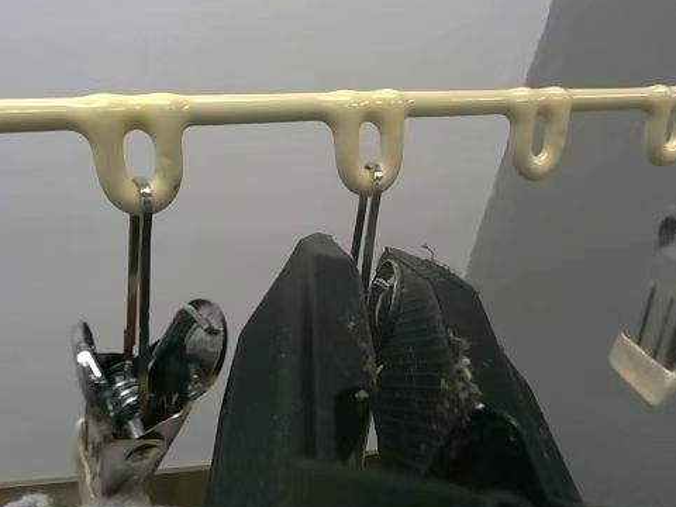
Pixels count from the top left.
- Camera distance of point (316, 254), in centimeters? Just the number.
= 8.1
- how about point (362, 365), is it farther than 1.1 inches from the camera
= yes
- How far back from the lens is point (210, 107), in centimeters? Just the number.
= 11.9
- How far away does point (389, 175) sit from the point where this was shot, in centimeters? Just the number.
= 13.6
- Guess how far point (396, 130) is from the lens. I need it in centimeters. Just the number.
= 13.2
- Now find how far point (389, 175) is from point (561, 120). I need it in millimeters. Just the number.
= 52
